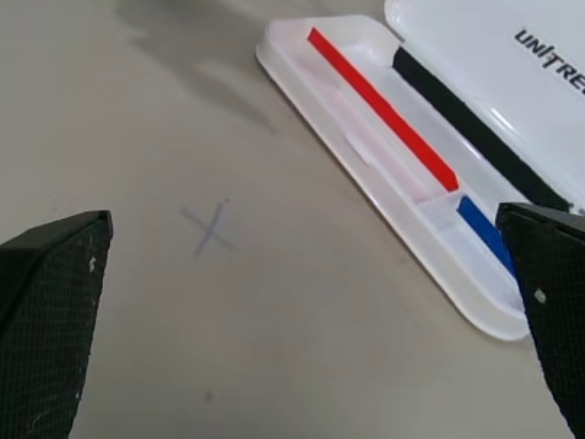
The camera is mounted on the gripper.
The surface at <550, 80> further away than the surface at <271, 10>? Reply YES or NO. NO.
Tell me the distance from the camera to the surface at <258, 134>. 27.2 cm.
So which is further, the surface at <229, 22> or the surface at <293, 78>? The surface at <229, 22>.
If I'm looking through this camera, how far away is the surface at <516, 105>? 29.4 cm.
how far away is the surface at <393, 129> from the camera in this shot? 29.3 cm.
